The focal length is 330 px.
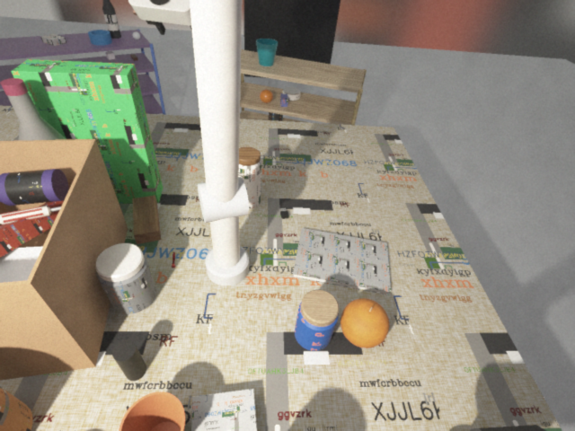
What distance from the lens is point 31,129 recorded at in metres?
0.56

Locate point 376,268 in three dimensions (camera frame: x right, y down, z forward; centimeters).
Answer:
(18.4, 10.8, 67.6)

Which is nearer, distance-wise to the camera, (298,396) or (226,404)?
(226,404)

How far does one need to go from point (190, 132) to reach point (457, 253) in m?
0.82

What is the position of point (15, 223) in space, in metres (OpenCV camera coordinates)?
(-0.423, 0.012, 0.510)

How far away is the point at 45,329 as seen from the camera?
415 millimetres

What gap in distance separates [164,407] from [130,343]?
9.9cm

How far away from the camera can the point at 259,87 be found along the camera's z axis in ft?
5.32

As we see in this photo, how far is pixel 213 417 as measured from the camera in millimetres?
445

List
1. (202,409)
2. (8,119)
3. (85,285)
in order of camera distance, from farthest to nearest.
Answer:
(8,119) > (85,285) > (202,409)

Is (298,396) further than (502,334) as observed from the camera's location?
No

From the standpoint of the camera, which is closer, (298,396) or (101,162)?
(298,396)

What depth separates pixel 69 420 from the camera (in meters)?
0.45

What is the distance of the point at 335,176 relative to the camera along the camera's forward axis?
91.7cm

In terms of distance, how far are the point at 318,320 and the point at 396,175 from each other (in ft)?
1.95

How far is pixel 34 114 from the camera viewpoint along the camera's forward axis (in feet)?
1.81

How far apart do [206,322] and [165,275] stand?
5.30 inches

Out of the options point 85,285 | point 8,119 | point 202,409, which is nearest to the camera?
point 202,409

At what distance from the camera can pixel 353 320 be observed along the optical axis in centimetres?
52.6

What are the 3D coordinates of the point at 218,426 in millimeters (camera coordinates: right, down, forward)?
(-92, 282, 437)

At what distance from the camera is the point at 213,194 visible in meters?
0.49

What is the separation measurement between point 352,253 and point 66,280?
507 mm

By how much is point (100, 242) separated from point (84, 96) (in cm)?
26.9
